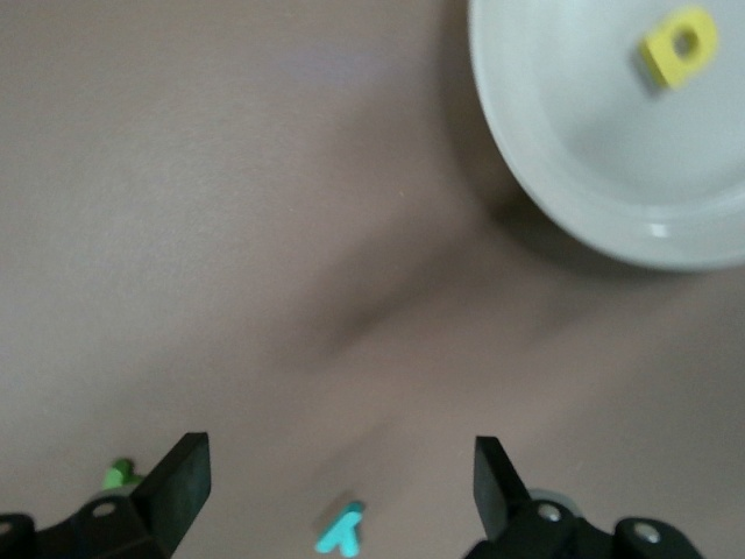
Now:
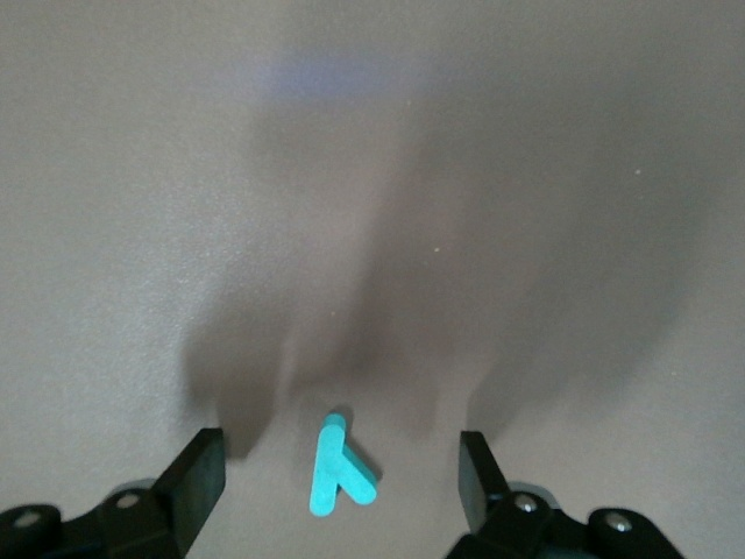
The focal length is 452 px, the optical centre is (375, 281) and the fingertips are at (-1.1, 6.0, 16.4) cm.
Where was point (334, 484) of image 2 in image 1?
[335, 540]
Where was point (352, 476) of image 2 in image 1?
[349, 540]
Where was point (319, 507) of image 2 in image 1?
[321, 548]
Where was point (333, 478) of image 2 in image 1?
[337, 536]
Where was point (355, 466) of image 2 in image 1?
[354, 537]
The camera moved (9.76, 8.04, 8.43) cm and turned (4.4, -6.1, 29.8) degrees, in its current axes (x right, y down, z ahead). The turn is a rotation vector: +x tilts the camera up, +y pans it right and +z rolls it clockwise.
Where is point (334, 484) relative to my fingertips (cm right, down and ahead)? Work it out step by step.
Match in image 1: (335, 540)
Lens distortion: small
Without the rotation = (335, 540) rotated by (-4.4, 6.1, -29.8) degrees = (532, 562)
Disparity in x = 532 - 334 = 198 px
Pixels from centre = 532 - 375 = 157 px
Depth = (focal length × move right - pixels from centre × move ahead) / disparity = (452 × 9.76 - 157 × 8.43) / 198 = (4411.52 - 1323.51) / 198 = 3088.01 / 198 = 15.6 cm
Right of the camera = (x - centre x) × depth / focal length = (334 - 375) × 15.6 / 452 = -1.4 cm
Down from the camera = (y - centre y) × depth / focal length = (484 - 281) × 15.6 / 452 = 7.0 cm
From the fingertips = (right, down, depth) - fingertips = (-1.4, 7.0, 15.6) - (-1.1, 6.0, 16.4) = (-0.3, 1.0, -0.8) cm
Between the fingers? yes
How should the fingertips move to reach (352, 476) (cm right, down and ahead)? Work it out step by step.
Match in image 1: (349, 540)
Lens distortion: small
Without the rotation = (349, 540) rotated by (-4.4, 6.1, -29.8) degrees = (545, 556)
Disparity in x = 545 - 352 = 193 px
Pixels from centre = 545 - 375 = 170 px
Depth = (focal length × move right - pixels from centre × move ahead) / disparity = (452 × 9.76 - 170 × 8.43) / 193 = (4411.52 - 1433.1) / 193 = 2978.42 / 193 = 15.4 cm
Right of the camera = (x - centre x) × depth / focal length = (352 - 375) × 15.4 / 452 = -0.8 cm
Down from the camera = (y - centre y) × depth / focal length = (476 - 281) × 15.4 / 452 = 6.6 cm
From the fingertips = (right, down, depth) - fingertips = (-0.8, 6.6, 15.4) - (-1.1, 6.0, 16.4) = (0.3, 0.6, -1.0) cm
Between the fingers? yes
